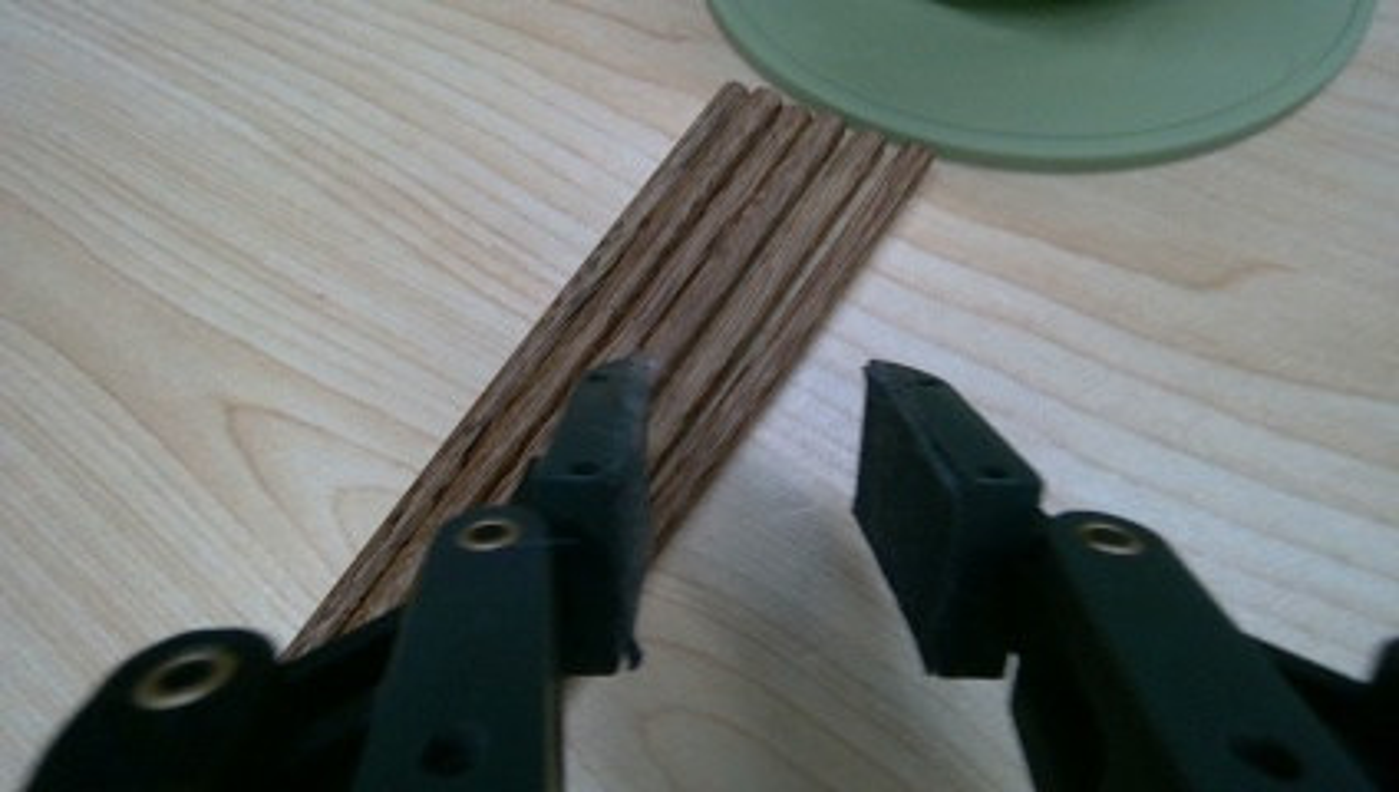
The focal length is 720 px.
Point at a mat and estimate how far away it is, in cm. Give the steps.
Location: (1054, 84)
Opposite edges: (780, 87), (1324, 87)
Span in the image = 1324 - 780 = 544 px
Actual span ≈ 11.5 cm
Distance from the camera = focal length × actual span / span in the image = 720 × 11.5 / 544 = 15.2 cm
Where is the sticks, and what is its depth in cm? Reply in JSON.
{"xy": [727, 232], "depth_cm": 14.2}
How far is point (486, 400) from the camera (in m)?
0.129
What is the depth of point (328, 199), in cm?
15.9
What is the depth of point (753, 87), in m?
0.166
